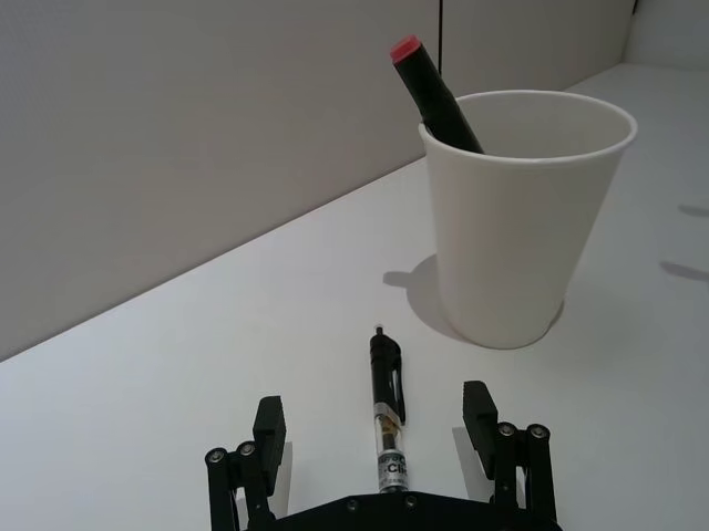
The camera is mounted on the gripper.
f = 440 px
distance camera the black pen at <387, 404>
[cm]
19.6
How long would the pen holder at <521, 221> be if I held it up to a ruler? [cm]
12.5
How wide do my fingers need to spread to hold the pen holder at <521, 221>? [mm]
76
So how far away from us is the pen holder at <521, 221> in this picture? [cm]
17.6
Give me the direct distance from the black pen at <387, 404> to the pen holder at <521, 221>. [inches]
3.9
